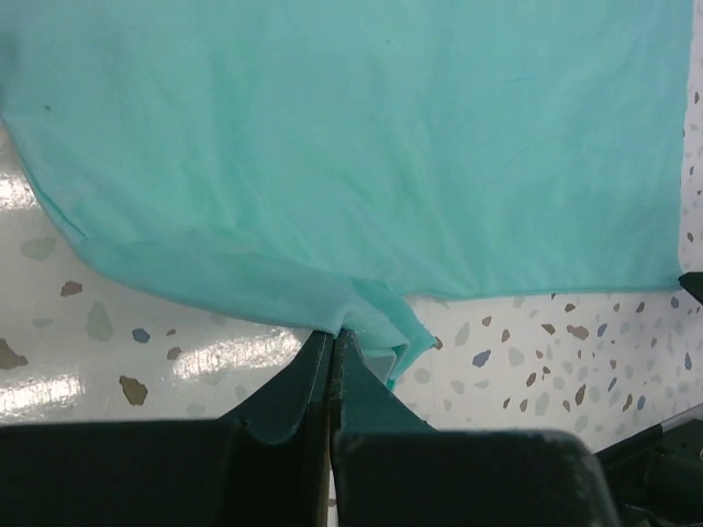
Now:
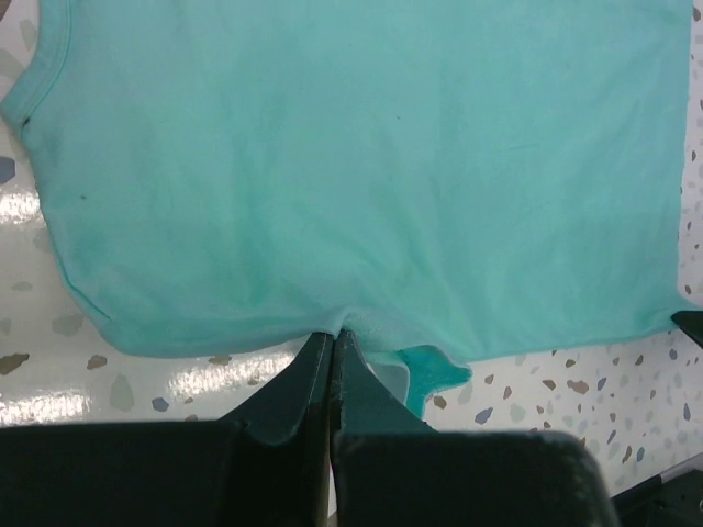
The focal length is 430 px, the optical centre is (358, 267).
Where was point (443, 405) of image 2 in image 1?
[439, 346]
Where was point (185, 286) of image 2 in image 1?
[163, 208]
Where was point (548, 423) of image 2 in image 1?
[548, 368]
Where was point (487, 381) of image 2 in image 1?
[484, 323]
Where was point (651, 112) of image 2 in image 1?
[653, 50]
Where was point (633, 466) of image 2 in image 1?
[633, 414]
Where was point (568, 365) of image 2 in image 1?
[567, 309]
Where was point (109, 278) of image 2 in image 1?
[80, 196]
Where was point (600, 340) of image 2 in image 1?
[600, 285]
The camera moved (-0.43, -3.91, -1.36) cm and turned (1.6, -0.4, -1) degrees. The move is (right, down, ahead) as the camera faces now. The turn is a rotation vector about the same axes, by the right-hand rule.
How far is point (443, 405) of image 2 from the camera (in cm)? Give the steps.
Same point in image 1: (439, 346)
Lens distortion: small
With the camera's turn undone = (439, 346) rotated by (-1.6, 0.4, 1) degrees = (441, 360)
Shift in y = 360 − 405 = -45 px
Pixels from centre = 360 − 267 = 93 px
Depth = (focal length × move down − pixels from centre × move ahead) / shift = (430 × (-3.91) − 93 × (-1.36)) / (-45) = (-1681.3 − (-126.48)) / (-45) = -1554.82 / (-45) = 34.6 cm
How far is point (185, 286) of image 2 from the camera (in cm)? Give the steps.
Same point in image 1: (163, 208)
Lens distortion: small
With the camera's turn undone = (163, 208) rotated by (-1.6, 0.4, 1) degrees = (168, 217)
Shift in y = 217 − 286 = -69 px
Pixels from centre = 217 − 267 = -50 px
Depth = (focal length × move down − pixels from centre × move ahead) / shift = (430 × (-3.91) − (-50) × (-1.36)) / (-69) = (-1681.3 − 68) / (-69) = -1749.3 / (-69) = 25.4 cm
